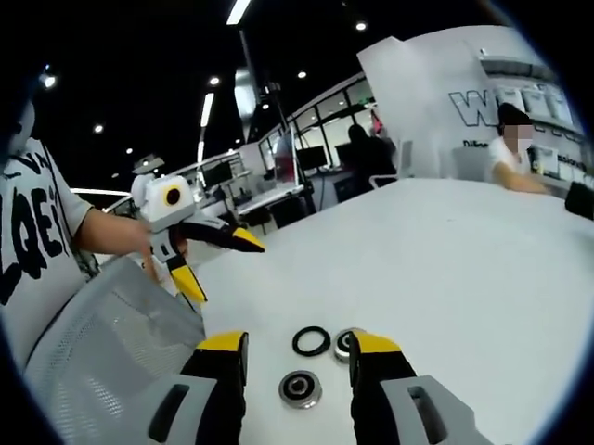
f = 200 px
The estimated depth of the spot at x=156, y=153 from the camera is 119 inches.
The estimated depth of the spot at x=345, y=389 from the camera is 6 inches.
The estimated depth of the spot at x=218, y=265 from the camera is 21 inches.
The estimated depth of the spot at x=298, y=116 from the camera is 148 inches.
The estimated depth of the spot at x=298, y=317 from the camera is 11 inches.
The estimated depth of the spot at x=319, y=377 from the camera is 7 inches.
